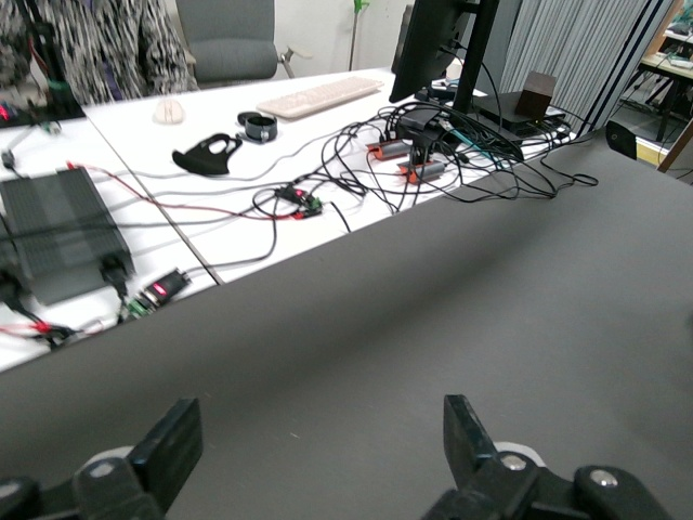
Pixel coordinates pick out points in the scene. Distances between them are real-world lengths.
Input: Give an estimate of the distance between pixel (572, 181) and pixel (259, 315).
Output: 839mm
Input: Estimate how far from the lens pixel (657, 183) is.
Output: 1067mm
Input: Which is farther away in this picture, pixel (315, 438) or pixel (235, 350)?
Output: pixel (235, 350)
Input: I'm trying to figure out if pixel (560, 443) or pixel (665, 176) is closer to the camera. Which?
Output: pixel (560, 443)
